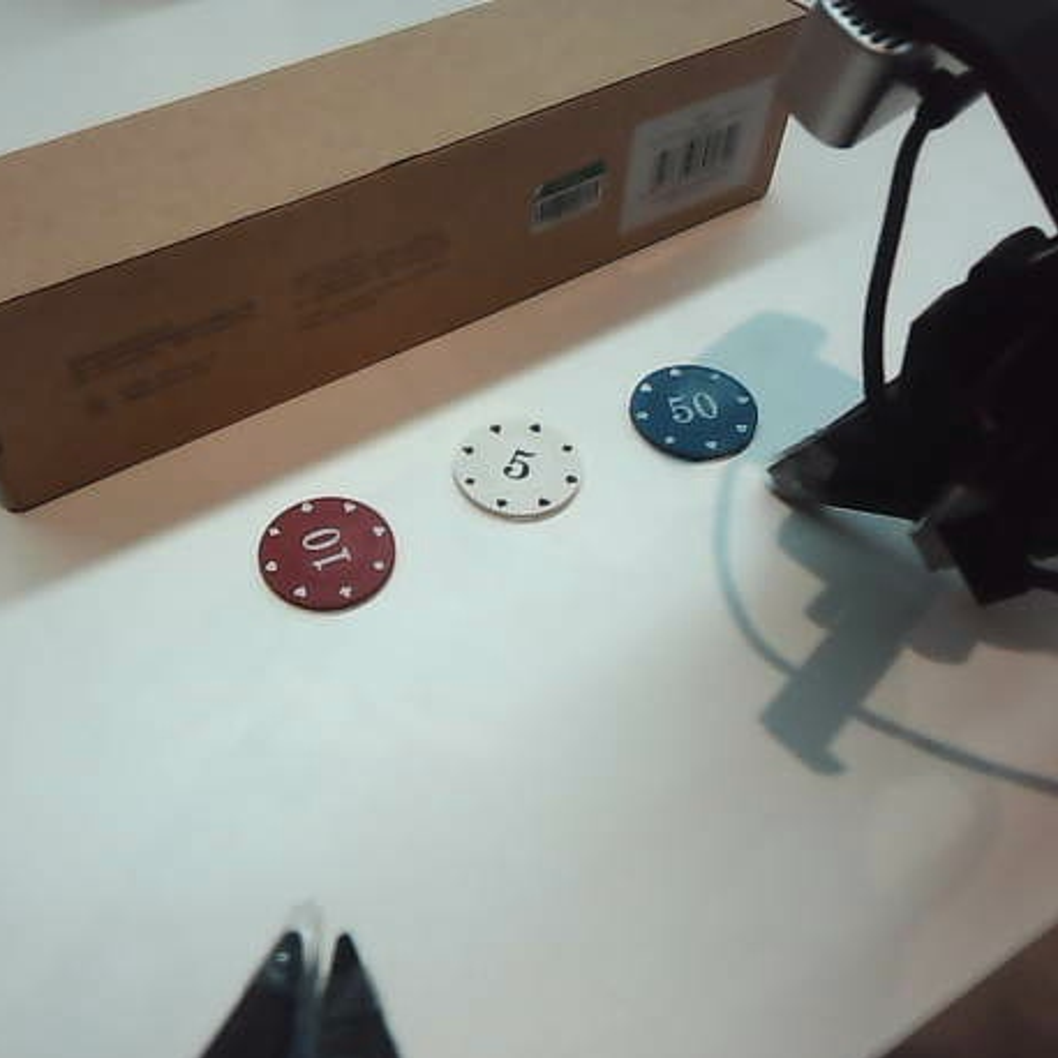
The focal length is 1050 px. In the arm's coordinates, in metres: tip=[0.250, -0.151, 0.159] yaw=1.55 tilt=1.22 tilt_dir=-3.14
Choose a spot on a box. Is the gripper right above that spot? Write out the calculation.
Box: pixel (125, 287)
Going straight down, the gripper lands: below the image
Error right in the image ≈ -0.071 m
Error up in the image ≈ 0.196 m
Image right, in the arm's axes = (cos(yaw), sin(yaw)) = (cos(1.55), sin(1.55)) = (0.021, 1.000)
Image up, in the arm's axes = (-sin(yaw), cos(yaw)) = (-1.000, 0.021)
Move = error right * image right + error up * image up = -0.071 * (0.021, 1.000) + 0.196 * (-1.000, 0.021) = (-0.197, -0.067) m
Target = tip + move = (0.250, -0.151) + (-0.197, -0.067) = (0.053, -0.218) m
Distance to move = sqrt((-0.197)^2 + (-0.067)^2) = 0.208 m
Lined up (within 0.02 m)? 0.208 >= 0.02, so no
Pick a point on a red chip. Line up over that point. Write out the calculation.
Red chip: pixel (326, 553)
Going straight down, the gripper lands: below the image
Error right in the image ≈ -0.023 m
Error up in the image ≈ 0.158 m
Image right, in the arm's axes = (cos(yaw), sin(yaw)) = (cos(1.55), sin(1.55)) = (0.021, 1.000)
Image up, in the arm's axes = (-sin(yaw), cos(yaw)) = (-1.000, 0.021)
Move = error right * image right + error up * image up = -0.023 * (0.021, 1.000) + 0.158 * (-1.000, 0.021) = (-0.158, -0.020) m
Target = tip + move = (0.250, -0.151) + (-0.158, -0.020) = (0.092, -0.171) m
Distance to move = sqrt((-0.158)^2 + (-0.020)^2) = 0.159 m
Already lined up (within 0.02 m)? 0.159 >= 0.02, so no
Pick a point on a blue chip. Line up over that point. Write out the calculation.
Blue chip: pixel (696, 414)
Going straight down, the gripper lands: below the image
Error right in the image ≈ 0.086 m
Error up in the image ≈ 0.211 m
Image right, in the arm's axes = (cos(yaw), sin(yaw)) = (cos(1.55), sin(1.55)) = (0.021, 1.000)
Image up, in the arm's axes = (-sin(yaw), cos(yaw)) = (-1.000, 0.021)
Move = error right * image right + error up * image up = 0.086 * (0.021, 1.000) + 0.211 * (-1.000, 0.021) = (-0.209, 0.090) m
Target = tip + move = (0.250, -0.151) + (-0.209, 0.090) = (0.041, -0.061) m
Distance to move = sqrt((-0.209)^2 + 0.090^2) = 0.228 m
Already lined up (within 0.02 m)? 0.228 >= 0.02, so no
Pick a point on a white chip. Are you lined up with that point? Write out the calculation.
White chip: pixel (516, 467)
Going straight down, the gripper lands: below the image
Error right in the image ≈ 0.030 m
Error up in the image ≈ 0.189 m
Image right, in the arm's axes = (cos(yaw), sin(yaw)) = (cos(1.55), sin(1.55)) = (0.021, 1.000)
Image up, in the arm's axes = (-sin(yaw), cos(yaw)) = (-1.000, 0.021)
Move = error right * image right + error up * image up = 0.030 * (0.021, 1.000) + 0.189 * (-1.000, 0.021) = (-0.188, 0.034) m
Target = tip + move = (0.250, -0.151) + (-0.188, 0.034) = (0.062, -0.117) m
Distance to move = sqrt((-0.188)^2 + 0.034^2) = 0.191 m
Lined up (within 0.02 m)? 0.191 >= 0.02, so no
